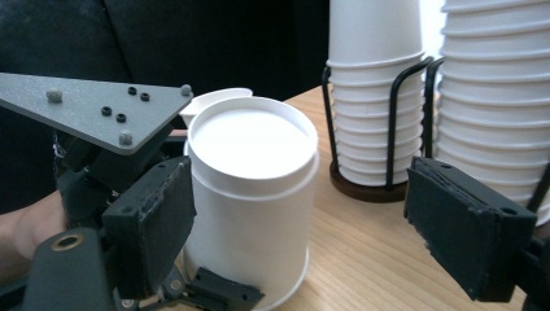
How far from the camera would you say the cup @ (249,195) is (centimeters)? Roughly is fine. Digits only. 11
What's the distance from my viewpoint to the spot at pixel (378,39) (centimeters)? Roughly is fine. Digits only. 23
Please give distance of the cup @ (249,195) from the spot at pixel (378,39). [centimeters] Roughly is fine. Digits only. 18
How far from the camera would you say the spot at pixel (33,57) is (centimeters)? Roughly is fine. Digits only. 89
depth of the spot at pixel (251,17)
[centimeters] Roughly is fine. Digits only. 128
